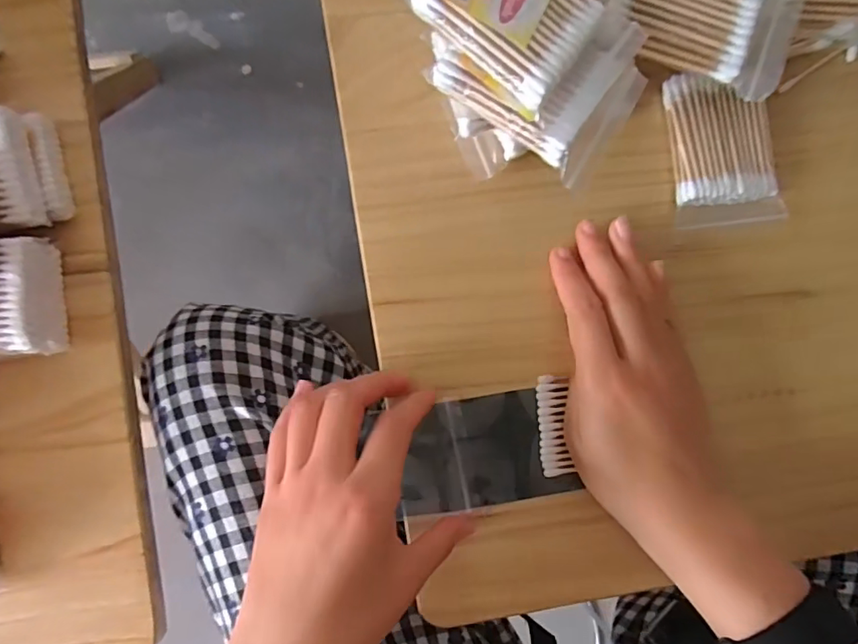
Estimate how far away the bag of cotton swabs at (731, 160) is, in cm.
30.7
